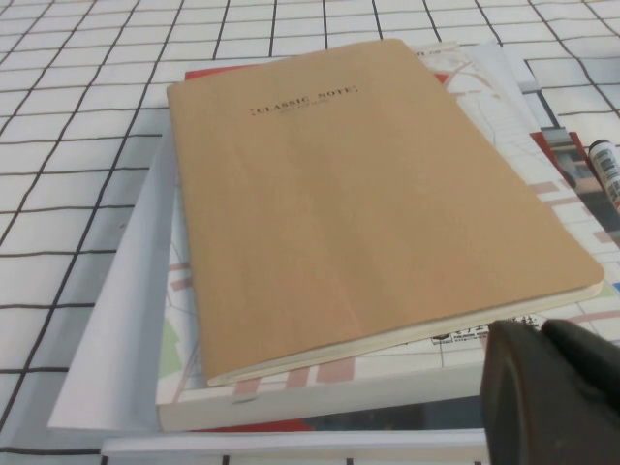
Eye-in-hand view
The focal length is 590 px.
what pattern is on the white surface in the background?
a grid of dark lines
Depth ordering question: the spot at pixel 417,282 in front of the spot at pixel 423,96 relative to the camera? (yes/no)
Yes.
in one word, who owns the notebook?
unknown
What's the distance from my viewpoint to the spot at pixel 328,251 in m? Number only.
0.255
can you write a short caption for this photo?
a plain brown notebook lies on top of a flat box on a white surface with dark lines.
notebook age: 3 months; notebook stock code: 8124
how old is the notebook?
3 months
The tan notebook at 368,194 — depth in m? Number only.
0.281
